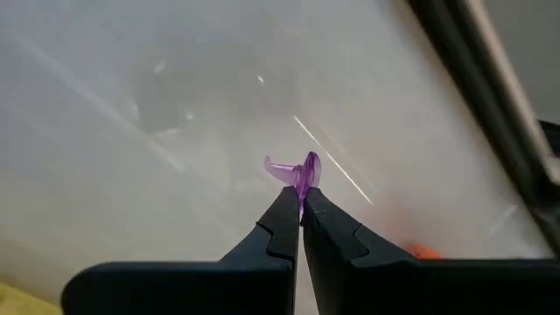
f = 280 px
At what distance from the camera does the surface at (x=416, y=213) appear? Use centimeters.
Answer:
I'd estimate 24.2 cm.
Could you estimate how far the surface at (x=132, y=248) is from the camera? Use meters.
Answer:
The surface at (x=132, y=248) sits about 0.195 m away.
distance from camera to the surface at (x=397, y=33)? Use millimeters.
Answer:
About 187 mm.
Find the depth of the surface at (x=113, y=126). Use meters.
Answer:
Depth: 0.166 m.
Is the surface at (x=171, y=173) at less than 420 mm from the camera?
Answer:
Yep.
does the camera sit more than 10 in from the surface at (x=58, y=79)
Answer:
Nope.
